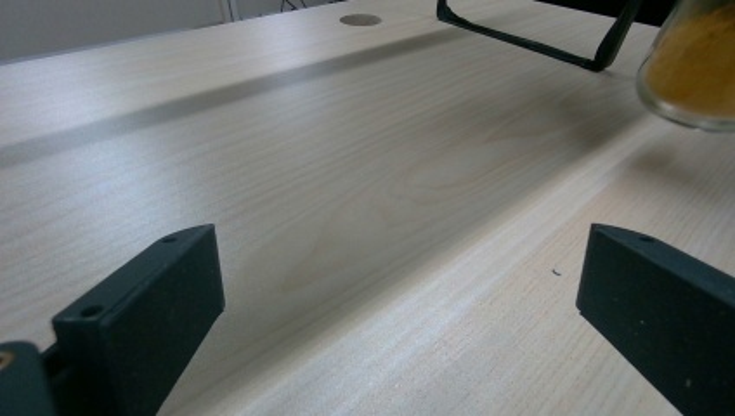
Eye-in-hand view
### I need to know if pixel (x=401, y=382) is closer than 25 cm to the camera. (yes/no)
Yes

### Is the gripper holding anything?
No, there is nothing between the gripper's fingers.

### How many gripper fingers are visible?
Two gripper fingers.

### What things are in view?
A light wood-grain table with a round grey spot, a clear container with orange-brown contents, a black frame-like object, and two dark gripper fingers.

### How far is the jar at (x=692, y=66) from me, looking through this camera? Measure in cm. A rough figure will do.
Approximately 18 cm.

